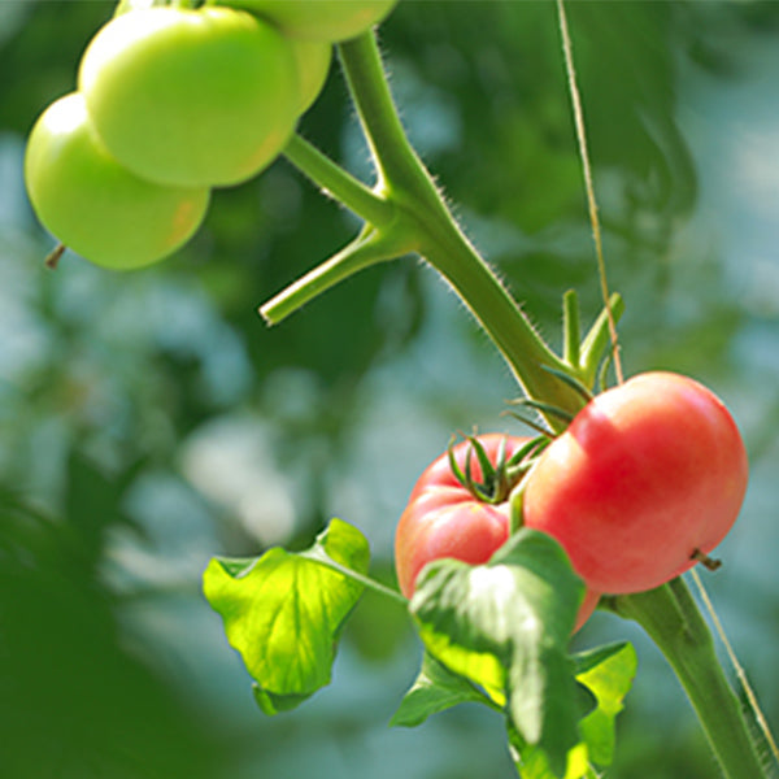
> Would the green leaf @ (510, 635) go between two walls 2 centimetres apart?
No
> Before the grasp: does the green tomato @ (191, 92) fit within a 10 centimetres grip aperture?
Yes
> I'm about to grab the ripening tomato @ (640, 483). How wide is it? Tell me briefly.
7.1 centimetres, roughly.
